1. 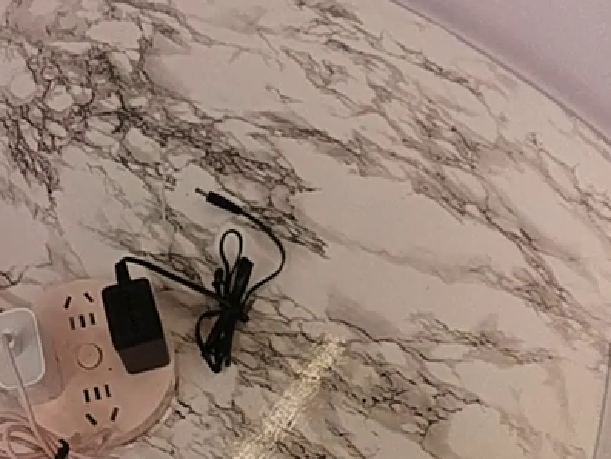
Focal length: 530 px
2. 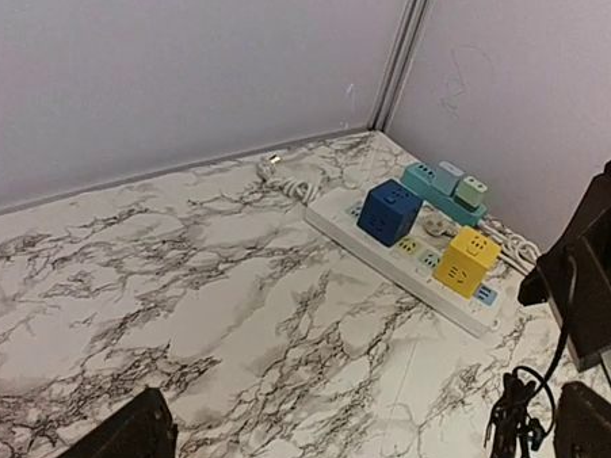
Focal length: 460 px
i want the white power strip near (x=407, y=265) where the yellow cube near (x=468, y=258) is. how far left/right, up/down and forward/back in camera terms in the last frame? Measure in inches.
2.9 inches right, then 0.6 inches up, then 1.9 inches back

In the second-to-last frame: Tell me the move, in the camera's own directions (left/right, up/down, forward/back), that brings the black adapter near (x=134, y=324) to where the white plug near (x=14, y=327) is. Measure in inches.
2.6 inches left, then 0.1 inches down, then 0.0 inches back

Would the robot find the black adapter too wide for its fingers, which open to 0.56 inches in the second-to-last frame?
yes

